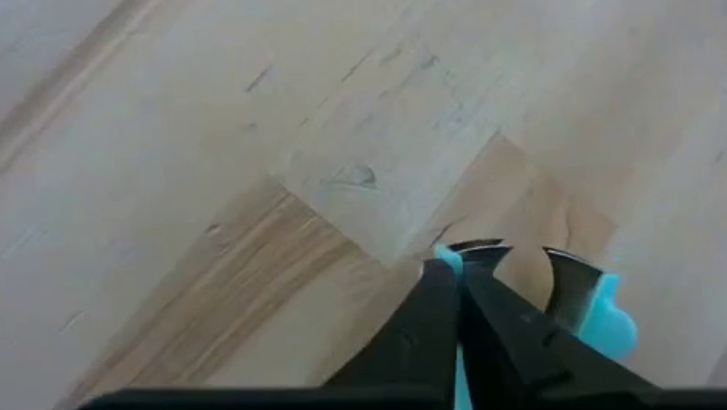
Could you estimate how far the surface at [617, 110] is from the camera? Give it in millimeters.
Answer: 165 mm
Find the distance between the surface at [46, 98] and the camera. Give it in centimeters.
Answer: 15.2 cm
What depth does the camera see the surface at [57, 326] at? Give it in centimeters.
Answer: 14.4 cm
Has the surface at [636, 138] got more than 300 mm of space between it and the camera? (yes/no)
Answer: no
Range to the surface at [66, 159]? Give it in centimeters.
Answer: 15.1 cm
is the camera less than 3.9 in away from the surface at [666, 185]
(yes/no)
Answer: no
